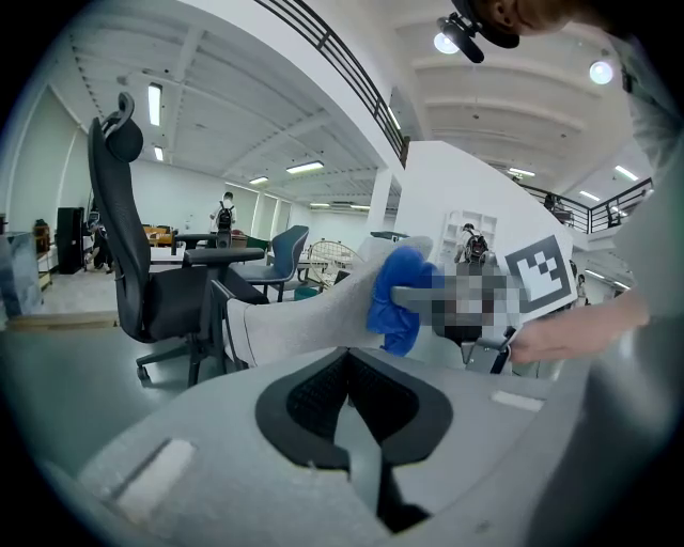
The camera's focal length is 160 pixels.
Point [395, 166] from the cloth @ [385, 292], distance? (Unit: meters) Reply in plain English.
That's roughly 3.66 meters.
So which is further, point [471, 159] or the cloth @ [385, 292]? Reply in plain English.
Point [471, 159], I'd say.
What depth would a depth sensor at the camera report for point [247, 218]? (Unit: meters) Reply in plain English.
5.39 meters.
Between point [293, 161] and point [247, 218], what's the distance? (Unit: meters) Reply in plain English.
roughly 3.06 meters
